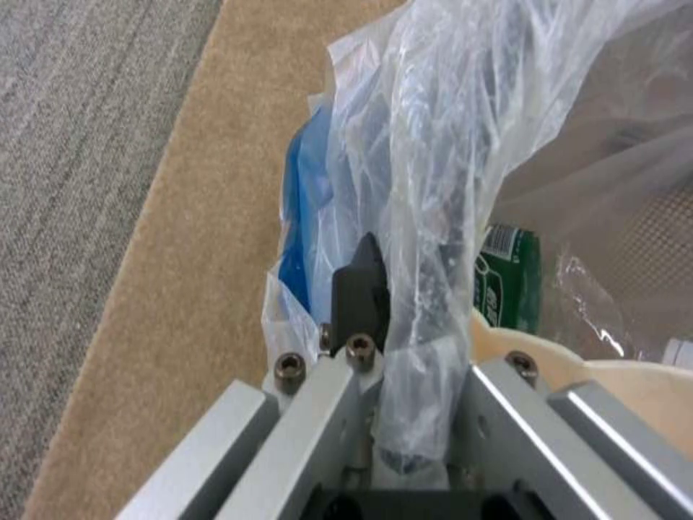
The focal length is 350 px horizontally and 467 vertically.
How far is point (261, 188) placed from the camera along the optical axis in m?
0.444

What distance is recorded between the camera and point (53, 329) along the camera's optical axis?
0.362m

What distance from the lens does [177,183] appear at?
431 millimetres

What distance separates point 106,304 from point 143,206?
3.73 inches

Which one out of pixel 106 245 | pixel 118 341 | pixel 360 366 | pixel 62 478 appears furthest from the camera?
pixel 106 245

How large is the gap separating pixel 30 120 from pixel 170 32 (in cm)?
19.9

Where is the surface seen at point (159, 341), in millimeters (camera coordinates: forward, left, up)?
(366, 194, -62)

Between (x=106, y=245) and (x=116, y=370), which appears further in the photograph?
(x=106, y=245)

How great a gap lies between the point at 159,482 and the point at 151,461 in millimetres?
324

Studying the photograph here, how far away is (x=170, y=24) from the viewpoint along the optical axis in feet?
1.710

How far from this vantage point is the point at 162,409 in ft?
1.132

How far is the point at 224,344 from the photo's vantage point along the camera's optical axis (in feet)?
1.222

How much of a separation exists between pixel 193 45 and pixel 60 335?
340mm

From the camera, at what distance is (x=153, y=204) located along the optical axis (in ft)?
1.371

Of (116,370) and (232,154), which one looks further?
(232,154)

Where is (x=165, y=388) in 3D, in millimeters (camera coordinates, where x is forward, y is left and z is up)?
(351, 180, -94)

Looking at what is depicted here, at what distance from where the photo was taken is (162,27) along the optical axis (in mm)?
519
